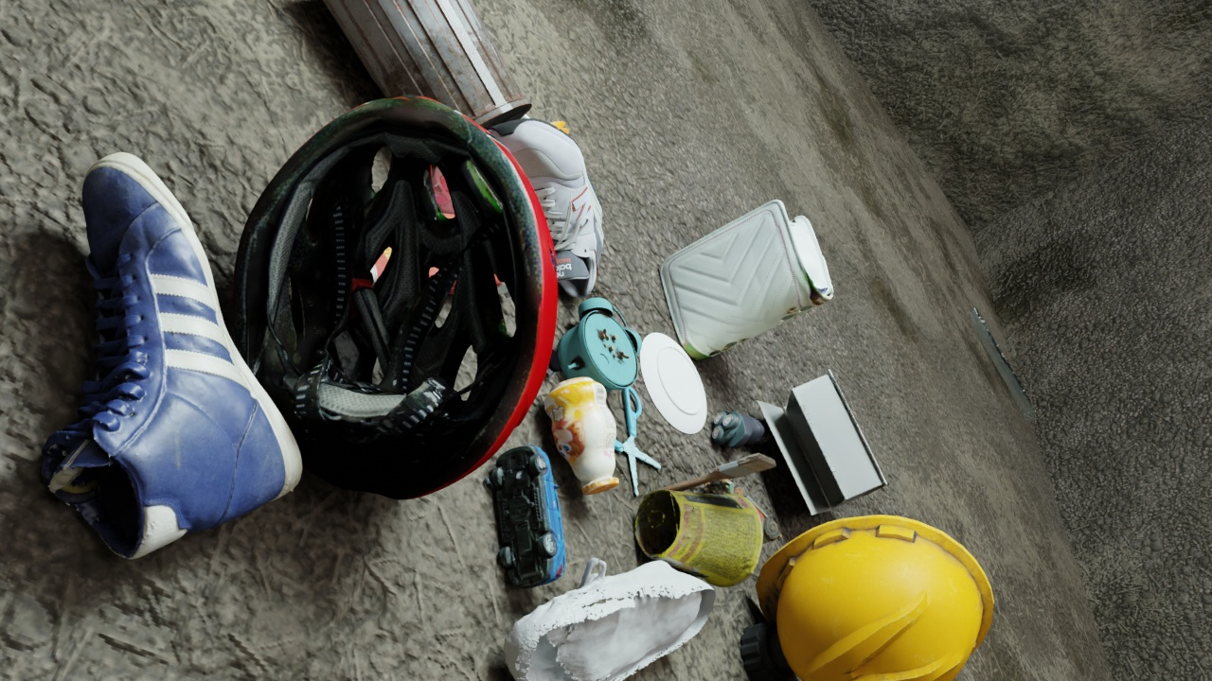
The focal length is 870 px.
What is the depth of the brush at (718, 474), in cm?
89.5
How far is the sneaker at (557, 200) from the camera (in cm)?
89.3
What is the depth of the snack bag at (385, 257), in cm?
78.0
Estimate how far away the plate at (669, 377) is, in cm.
107.3
